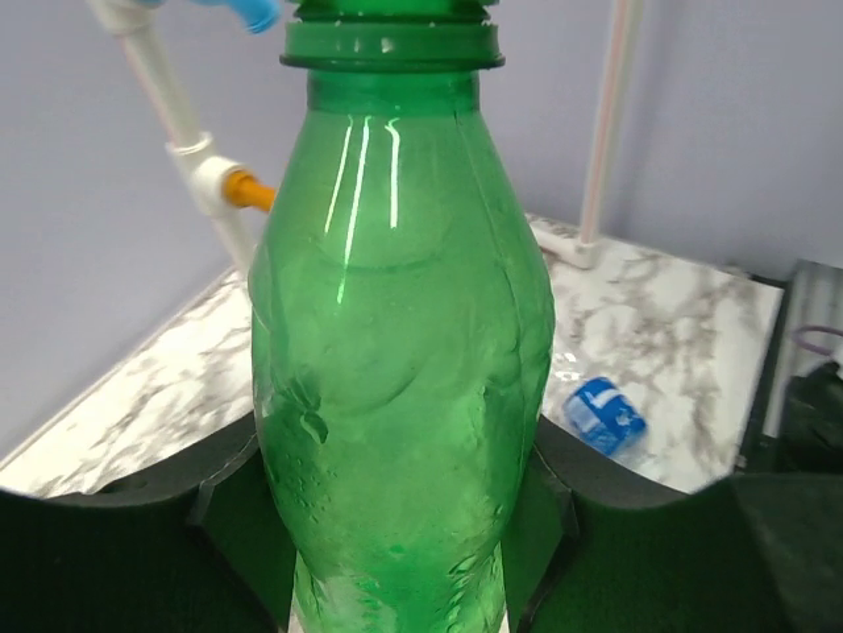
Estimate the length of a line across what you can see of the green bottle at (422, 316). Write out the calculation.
Physical size: about 5.0 cm
Edges: (253, 316), (553, 316)
Apparent size = 553 - 253 = 300 px
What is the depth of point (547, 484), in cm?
7.9
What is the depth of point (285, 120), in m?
0.807
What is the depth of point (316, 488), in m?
0.086
